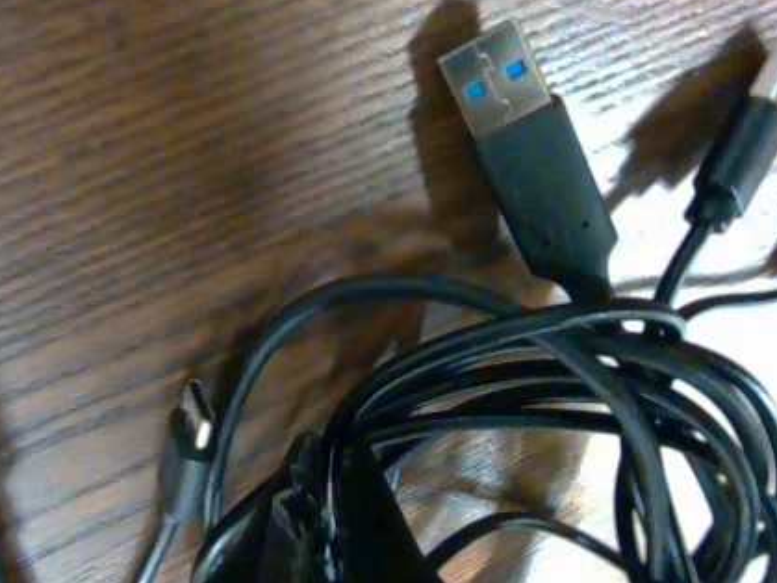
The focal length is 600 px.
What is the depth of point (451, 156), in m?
0.096
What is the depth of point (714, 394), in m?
0.101
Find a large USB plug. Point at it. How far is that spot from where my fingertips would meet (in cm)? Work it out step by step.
Where the fingertips would meet: at (338, 467), depth ≈ 9.5 cm
Large USB plug: at (531, 153), depth ≈ 9.4 cm
Forward = object depth - fingertip depth = 9.4 - 9.5 = -0.1 cm
Right of the fingertips ≈ 3.0 cm
Down from the fingertips ≈ -5.0 cm
Straight-line distance = √(forward² + right² + down²) = √((-0.1)² + 3.0² + (-5.0)²) = 5.8 cm
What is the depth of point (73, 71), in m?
0.074
